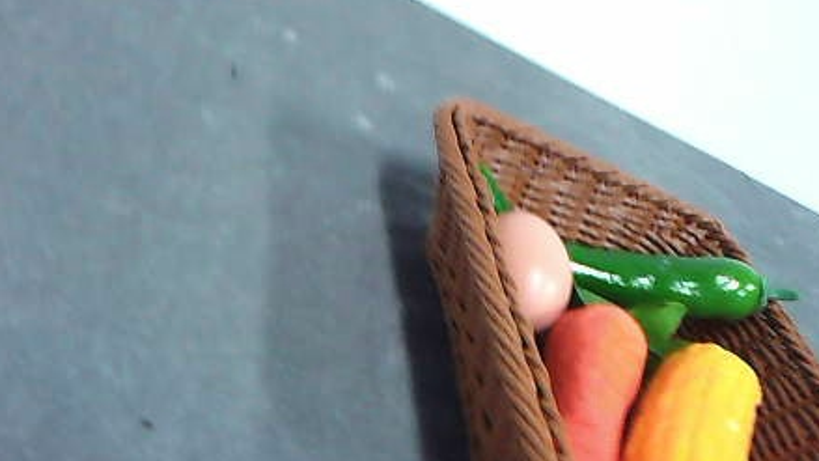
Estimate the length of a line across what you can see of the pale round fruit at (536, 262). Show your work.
Physical size ≈ 5.3 cm
Endpoints: (517, 210), (557, 320)
Size in the image = √((557 - 517)² + (320 - 210)²) = 117 px
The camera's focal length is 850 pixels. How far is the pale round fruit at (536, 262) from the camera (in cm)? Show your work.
Distance = focal length × physical size / size in the image = 850 × 5.3 / 117 = 38.5 cm
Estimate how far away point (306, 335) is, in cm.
32.6
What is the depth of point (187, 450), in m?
0.26
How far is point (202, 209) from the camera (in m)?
0.35
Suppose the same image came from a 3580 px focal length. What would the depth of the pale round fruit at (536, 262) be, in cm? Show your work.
Distance = focal length × physical size / size in the image = 3580 × 5.3 / 117 = 162.2 cm
